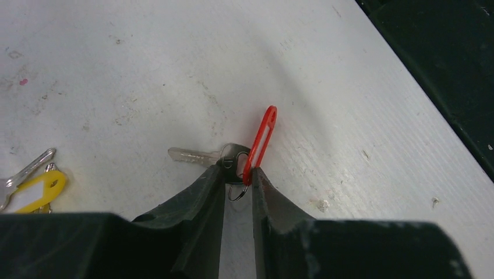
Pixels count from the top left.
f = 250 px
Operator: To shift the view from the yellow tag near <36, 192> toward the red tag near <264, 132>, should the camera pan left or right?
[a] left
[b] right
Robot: b
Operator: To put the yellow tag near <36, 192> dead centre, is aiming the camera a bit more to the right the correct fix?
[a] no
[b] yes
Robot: a
